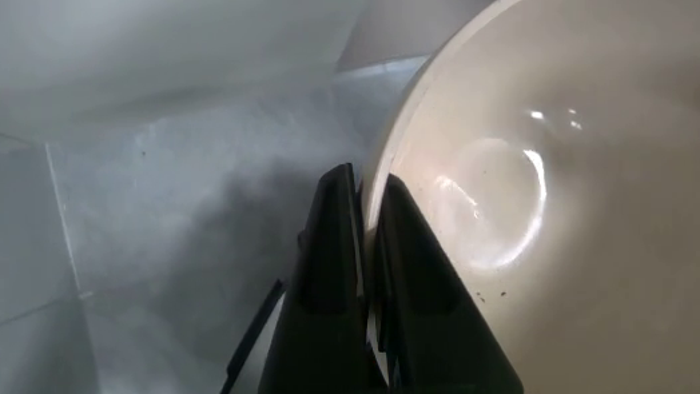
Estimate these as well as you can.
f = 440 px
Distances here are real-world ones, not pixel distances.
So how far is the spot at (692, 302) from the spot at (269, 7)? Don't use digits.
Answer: Thirty-one centimetres
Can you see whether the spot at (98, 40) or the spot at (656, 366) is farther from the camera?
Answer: The spot at (98, 40)
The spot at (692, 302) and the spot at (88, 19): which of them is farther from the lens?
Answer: The spot at (88, 19)
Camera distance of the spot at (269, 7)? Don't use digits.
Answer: Thirty-three centimetres
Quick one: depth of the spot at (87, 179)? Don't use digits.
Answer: Sixty-four centimetres
